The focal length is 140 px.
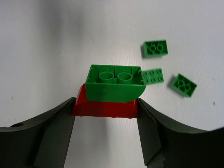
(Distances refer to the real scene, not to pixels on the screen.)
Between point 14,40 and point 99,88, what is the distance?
294mm

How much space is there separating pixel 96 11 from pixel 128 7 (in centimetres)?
7.4

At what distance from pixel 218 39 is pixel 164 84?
6.86 inches

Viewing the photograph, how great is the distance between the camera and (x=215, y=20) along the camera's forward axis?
327mm

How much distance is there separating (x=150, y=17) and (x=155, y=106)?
0.206 meters

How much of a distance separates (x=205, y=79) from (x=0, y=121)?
18.05 inches

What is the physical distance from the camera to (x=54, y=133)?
92mm

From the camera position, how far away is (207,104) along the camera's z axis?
0.310m

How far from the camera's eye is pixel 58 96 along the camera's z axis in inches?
11.49

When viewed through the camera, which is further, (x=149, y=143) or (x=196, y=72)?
(x=196, y=72)

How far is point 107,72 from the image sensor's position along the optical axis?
12.0 centimetres

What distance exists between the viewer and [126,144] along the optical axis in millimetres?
292

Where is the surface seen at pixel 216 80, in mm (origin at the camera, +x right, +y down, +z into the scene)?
(243, -13, 316)

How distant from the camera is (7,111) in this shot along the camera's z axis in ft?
0.930

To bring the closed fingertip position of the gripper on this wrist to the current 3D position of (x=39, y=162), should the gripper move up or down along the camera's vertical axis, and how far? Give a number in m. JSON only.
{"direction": "down", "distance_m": 0.026}

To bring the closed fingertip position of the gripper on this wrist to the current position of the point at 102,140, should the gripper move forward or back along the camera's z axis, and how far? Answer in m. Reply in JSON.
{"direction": "forward", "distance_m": 0.141}

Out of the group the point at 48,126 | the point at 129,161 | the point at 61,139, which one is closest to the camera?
the point at 48,126

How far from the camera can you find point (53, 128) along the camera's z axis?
0.290ft

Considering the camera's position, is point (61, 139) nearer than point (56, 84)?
Yes

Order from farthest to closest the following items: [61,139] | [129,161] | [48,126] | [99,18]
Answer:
[99,18] → [129,161] → [61,139] → [48,126]

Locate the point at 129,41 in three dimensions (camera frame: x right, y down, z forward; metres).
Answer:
(0.040, -0.101, 0.311)

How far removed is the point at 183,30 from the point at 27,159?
14.56 inches

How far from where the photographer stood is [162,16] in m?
0.321

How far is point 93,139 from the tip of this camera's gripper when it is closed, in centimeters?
17.3

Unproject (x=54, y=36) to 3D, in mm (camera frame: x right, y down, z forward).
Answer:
(-127, -109, 302)

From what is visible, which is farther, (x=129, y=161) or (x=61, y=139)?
(x=129, y=161)

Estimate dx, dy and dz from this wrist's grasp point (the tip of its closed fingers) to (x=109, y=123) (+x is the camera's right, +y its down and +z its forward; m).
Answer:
(0.000, 0.065, 0.144)
